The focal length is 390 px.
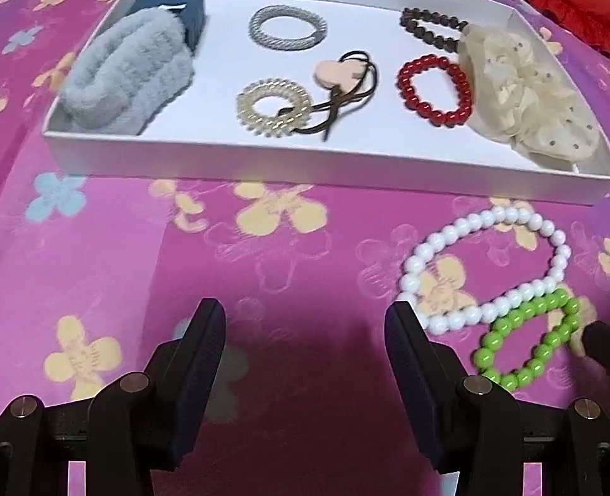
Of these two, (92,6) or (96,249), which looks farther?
(92,6)

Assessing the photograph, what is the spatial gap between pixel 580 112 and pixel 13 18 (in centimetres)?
50.1

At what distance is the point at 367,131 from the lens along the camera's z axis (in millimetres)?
213

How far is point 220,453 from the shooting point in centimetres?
13.1

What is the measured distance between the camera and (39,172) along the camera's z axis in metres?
0.17

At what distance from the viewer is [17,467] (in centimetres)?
5.0

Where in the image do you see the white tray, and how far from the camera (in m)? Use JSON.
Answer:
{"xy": [309, 169], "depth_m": 0.179}

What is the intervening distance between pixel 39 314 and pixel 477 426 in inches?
6.75

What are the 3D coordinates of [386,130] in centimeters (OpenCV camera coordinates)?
(4.7, -6.8, 21.5)

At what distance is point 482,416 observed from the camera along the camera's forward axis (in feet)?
0.23

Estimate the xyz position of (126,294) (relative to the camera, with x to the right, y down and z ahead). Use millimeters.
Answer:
(-77, 21, 156)

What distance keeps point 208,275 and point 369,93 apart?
0.465 feet

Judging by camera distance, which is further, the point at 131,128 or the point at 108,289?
the point at 131,128

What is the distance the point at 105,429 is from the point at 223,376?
3.30 inches

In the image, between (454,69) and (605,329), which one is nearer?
(605,329)

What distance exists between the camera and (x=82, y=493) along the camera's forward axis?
4.47 inches

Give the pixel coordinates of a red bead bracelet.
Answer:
(435,90)

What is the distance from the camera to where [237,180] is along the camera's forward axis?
0.19m

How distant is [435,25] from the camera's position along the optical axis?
289mm
